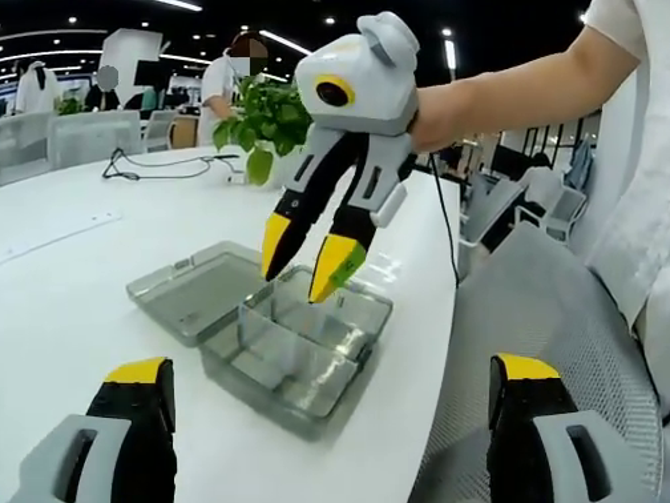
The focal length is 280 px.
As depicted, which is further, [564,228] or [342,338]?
[564,228]

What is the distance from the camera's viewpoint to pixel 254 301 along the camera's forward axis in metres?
0.255

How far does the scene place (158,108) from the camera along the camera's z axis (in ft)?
9.312

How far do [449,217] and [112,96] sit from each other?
13.345 ft

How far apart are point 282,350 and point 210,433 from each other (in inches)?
3.76

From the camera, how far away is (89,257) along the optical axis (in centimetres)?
28.8

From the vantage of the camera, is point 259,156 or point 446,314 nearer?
point 446,314

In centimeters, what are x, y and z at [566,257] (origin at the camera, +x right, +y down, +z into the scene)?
(26.2, 1.1, 23.6)

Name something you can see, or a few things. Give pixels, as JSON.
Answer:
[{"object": "box", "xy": [298, 346]}]

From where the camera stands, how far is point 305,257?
0.431m

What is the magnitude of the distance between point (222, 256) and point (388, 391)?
0.254 metres

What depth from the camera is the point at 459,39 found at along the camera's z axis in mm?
3104

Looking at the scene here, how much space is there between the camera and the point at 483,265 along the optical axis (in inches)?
15.65

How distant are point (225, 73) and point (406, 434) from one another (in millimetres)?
1711

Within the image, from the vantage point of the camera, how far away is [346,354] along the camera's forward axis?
26.6 cm

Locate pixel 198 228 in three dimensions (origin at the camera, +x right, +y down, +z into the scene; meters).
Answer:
(-0.236, -0.038, 0.443)

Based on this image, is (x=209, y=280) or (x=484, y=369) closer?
(x=484, y=369)

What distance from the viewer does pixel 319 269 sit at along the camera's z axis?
17.5 centimetres
